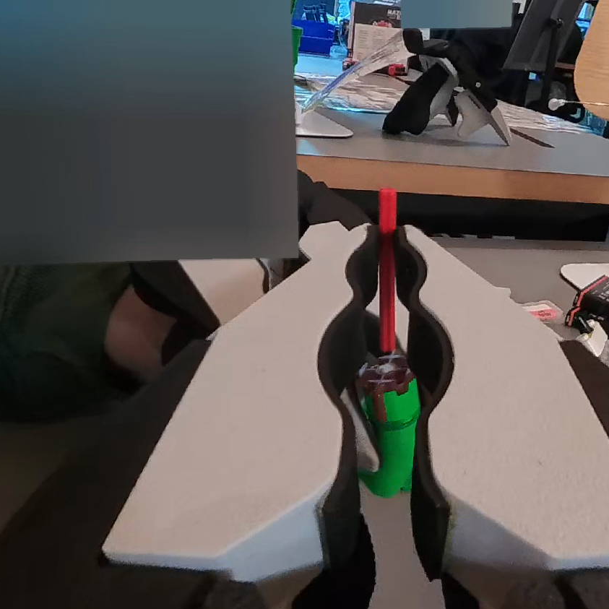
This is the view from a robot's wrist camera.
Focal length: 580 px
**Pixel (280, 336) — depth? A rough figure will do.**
0.10 m

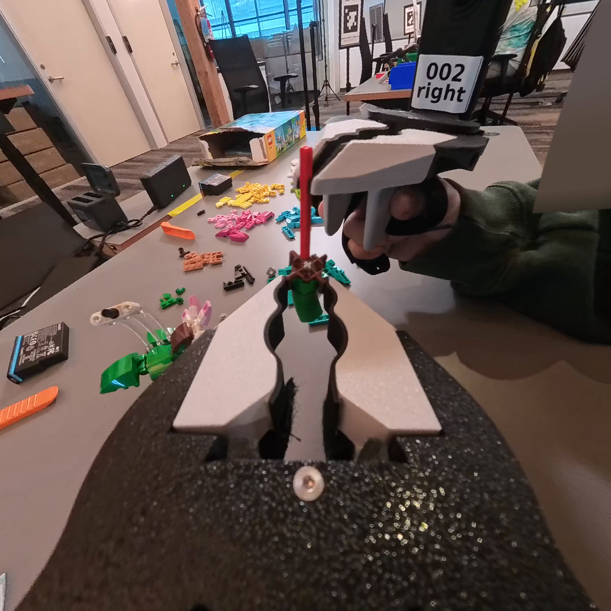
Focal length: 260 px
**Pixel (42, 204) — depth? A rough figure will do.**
0.39 m

